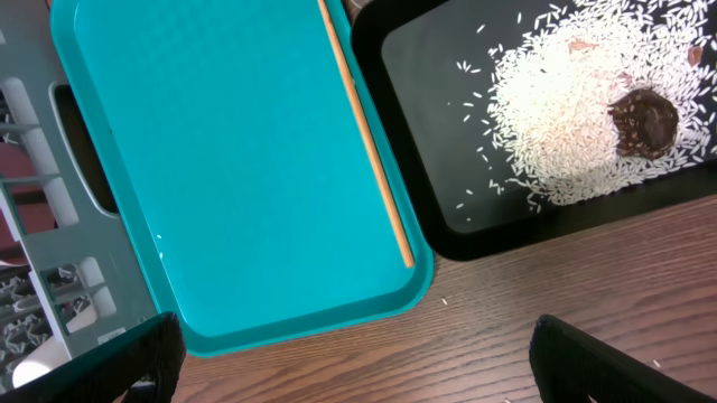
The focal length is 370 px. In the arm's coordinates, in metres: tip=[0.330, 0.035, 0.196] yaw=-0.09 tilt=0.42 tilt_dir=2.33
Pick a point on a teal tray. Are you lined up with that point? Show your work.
Teal tray: at (205, 78)
Going straight down, the gripper lands at: (439, 207)
Error right in the picture ≈ -0.220 m
Error up in the picture ≈ 0.109 m
Picture right, in the arm's axes = (cos(yaw), sin(yaw)) = (cos(-0.09), sin(-0.09)) = (0.996, -0.090)
Picture up, in the arm's axes = (-sin(yaw), cos(yaw)) = (0.090, 0.996)
Move = error right · picture right + error up · picture up = -0.220 · (0.996, -0.090) + 0.109 · (0.090, 0.996) = (-0.209, 0.128) m
Goal = tip + move = (0.330, 0.035) + (-0.209, 0.128) = (0.121, 0.163) m
Distance to move = √((-0.209)² + 0.128²) = 0.245 m
Lined up (within 0.02 m)? 0.245 ≥ 0.02, so no
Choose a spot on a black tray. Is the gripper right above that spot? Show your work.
Black tray: at (444, 169)
Going straight down, the gripper lands at: (439, 207)
Error right in the picture ≈ 0.002 m
Error up in the picture ≈ 0.029 m
Picture right, in the arm's axes = (cos(yaw), sin(yaw)) = (cos(-0.09), sin(-0.09)) = (0.996, -0.090)
Picture up, in the arm's axes = (-sin(yaw), cos(yaw)) = (0.090, 0.996)
Move = error right · picture right + error up · picture up = 0.002 · (0.996, -0.090) + 0.029 · (0.090, 0.996) = (0.005, 0.029) m
Goal = tip + move = (0.330, 0.035) + (0.005, 0.029) = (0.335, 0.064) m
Distance to move = √(0.005² + 0.029²) = 0.029 m
Lined up (within 0.02 m)? 0.029 ≥ 0.02, so no
